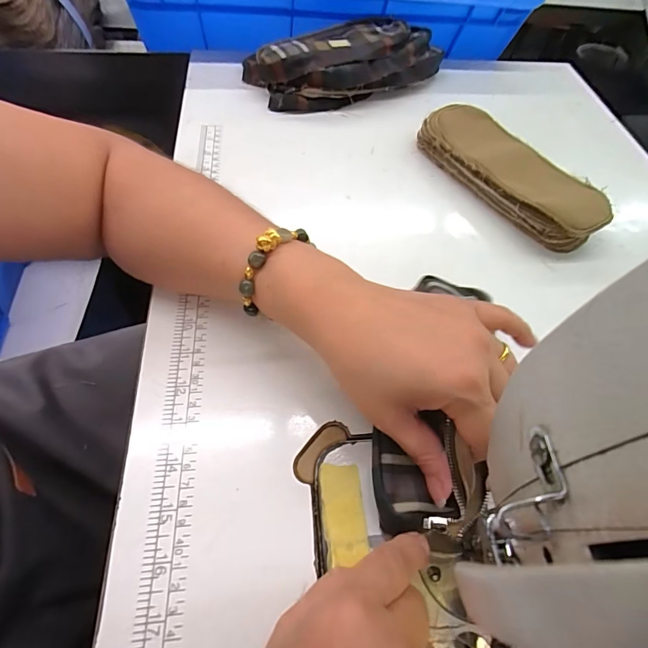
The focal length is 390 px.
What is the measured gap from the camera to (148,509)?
22.4 centimetres

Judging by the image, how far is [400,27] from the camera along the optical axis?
46.4 cm

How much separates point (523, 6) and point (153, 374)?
601 mm

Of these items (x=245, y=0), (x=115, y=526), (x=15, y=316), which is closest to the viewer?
(x=115, y=526)

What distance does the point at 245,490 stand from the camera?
23.4cm

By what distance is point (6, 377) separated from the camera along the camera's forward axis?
1.330ft

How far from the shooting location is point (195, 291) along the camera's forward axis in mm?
288

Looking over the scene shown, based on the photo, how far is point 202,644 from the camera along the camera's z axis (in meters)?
0.193

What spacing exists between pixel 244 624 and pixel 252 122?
451mm

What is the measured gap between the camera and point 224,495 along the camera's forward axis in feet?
0.757

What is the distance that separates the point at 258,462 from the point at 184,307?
0.131 m

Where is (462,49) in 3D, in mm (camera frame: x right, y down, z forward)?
(193, -383, 545)

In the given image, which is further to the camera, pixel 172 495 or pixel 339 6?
pixel 339 6

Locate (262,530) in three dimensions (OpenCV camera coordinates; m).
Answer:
(-0.035, 0.117, 0.221)

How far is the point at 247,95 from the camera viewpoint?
45.8 cm

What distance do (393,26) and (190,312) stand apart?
1.414ft

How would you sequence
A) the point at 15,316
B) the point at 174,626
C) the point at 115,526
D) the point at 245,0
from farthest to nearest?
1. the point at 15,316
2. the point at 245,0
3. the point at 115,526
4. the point at 174,626

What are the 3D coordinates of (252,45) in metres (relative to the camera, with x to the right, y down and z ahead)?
(-0.094, -0.366, 0.516)

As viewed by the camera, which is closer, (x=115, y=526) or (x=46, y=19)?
(x=115, y=526)

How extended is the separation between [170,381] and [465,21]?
564 mm

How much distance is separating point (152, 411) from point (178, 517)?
6.8 centimetres

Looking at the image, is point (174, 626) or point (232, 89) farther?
point (232, 89)

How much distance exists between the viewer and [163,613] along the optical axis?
0.652 ft
